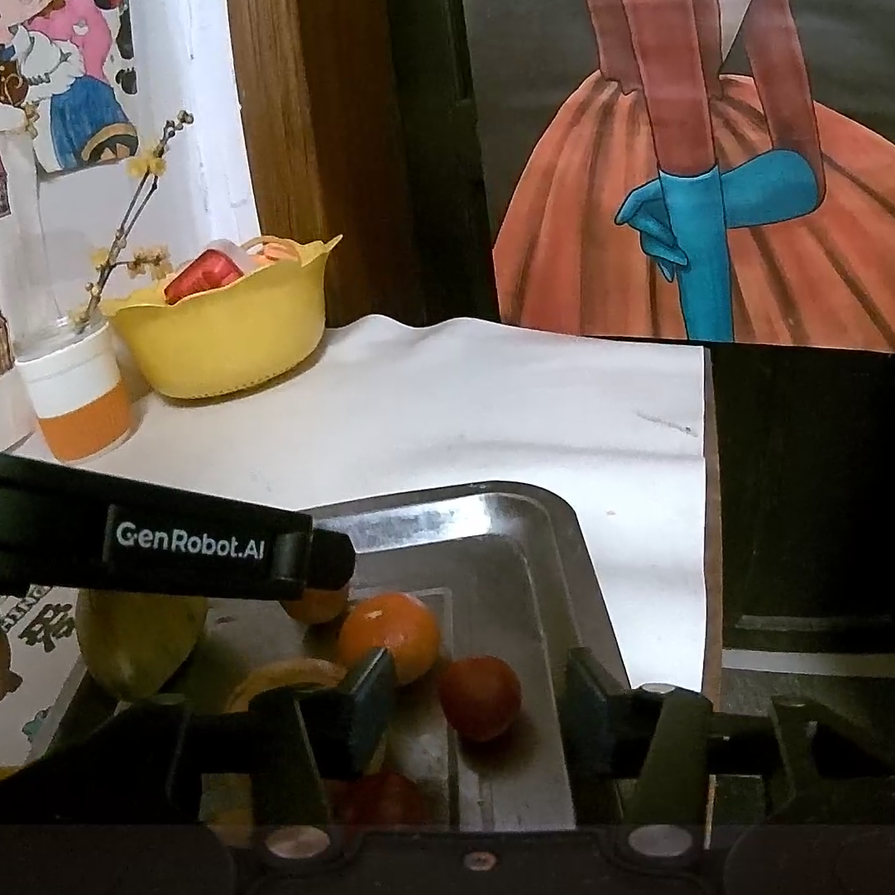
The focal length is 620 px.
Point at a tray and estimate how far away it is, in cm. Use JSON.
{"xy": [498, 562], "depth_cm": 24.4}
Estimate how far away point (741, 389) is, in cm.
75.9
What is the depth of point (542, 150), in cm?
65.0
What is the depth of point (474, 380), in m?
0.440
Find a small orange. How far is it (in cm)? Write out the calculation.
Pixel: (401, 625)
Opposite edges: (346, 619), (438, 651)
Size in pixels = √((438 - 346)² + (651 - 619)²) = 97 px
True size ≈ 3.1 cm
Depth = focal length × true size / size in pixels = 620 × 3.1 / 97 = 19.8 cm
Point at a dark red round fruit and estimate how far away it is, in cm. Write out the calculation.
Pixel: (480, 693)
Opposite edges: (480, 657), (480, 742)
Size in pixels = 742 - 657 = 85 px
True size ≈ 2.4 cm
Depth = focal length × true size / size in pixels = 620 × 2.4 / 85 = 17.5 cm
